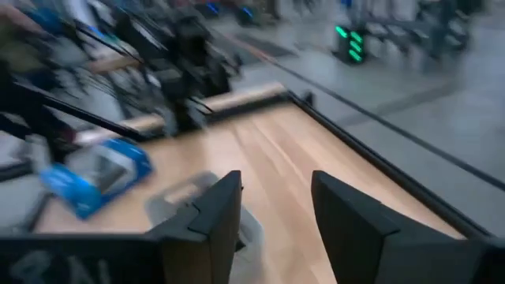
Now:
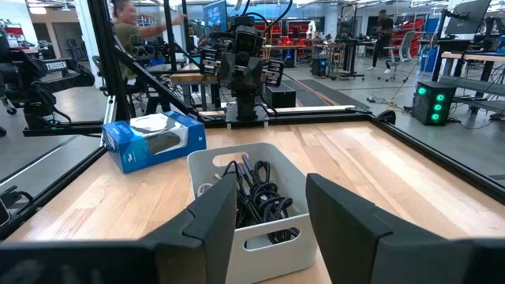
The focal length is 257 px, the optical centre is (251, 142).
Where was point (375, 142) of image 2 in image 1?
[300, 129]
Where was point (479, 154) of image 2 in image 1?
[390, 85]
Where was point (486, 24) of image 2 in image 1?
out of view
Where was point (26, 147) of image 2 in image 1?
out of view
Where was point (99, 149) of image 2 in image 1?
[42, 196]
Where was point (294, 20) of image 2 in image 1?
out of view
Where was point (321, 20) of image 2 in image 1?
out of view
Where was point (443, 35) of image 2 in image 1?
out of view
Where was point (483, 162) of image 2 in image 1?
[393, 93]
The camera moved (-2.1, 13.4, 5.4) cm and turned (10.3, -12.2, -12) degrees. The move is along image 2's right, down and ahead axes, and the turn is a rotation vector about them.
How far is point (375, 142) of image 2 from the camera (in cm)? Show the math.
Match in image 1: (300, 129)
Lens distortion: small
Corrected for the turn = (300, 129) rotated by (-10.3, 12.2, 12) degrees = (357, 193)
Parallax in y = 193 - 142 = 51 px
Pixels from centre = 193 - 142 = 51 px
Depth = (focal length · move down - pixels from centre · move ahead) / parallax = (257 · 13.4 - 51 · 5.4) / 51 = (3443.8 - 275.4) / 51 = 3168.4 / 51 = 62.1 cm
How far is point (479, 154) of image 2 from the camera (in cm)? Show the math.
Match in image 1: (390, 85)
Lens distortion: small
Corrected for the turn = (390, 85) rotated by (-10.3, 12.2, 12) degrees = (474, 167)
Parallax in y = 167 - 154 = 13 px
Pixels from centre = 167 - 142 = 25 px
Depth = (focal length · move down - pixels from centre · move ahead) / parallax = (257 · 13.4 - 25 · 5.4) / 13 = (3443.8 - 135) / 13 = 3308.8 / 13 = 254.5 cm
